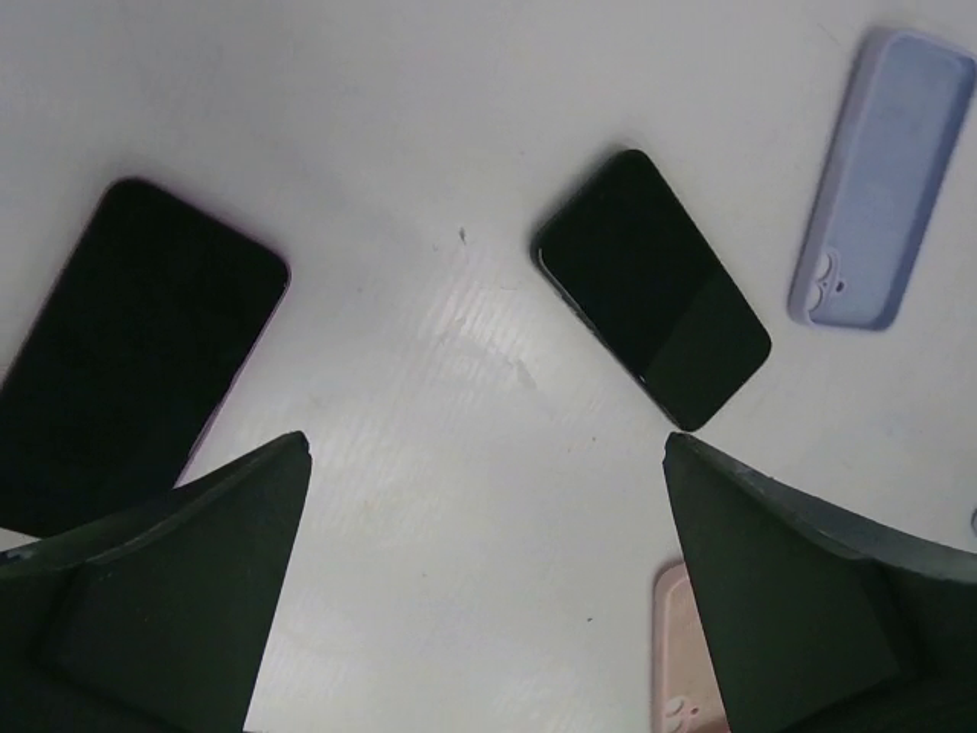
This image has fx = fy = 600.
Operator: Where does the phone at pixel [164, 298] sit laterally compared with the fingertips?
Robot: left 12.2 centimeters
Operator: Give the along-axis distance from the fingertip plane to the phone at pixel [164, 298].
Robot: 8.2 centimeters
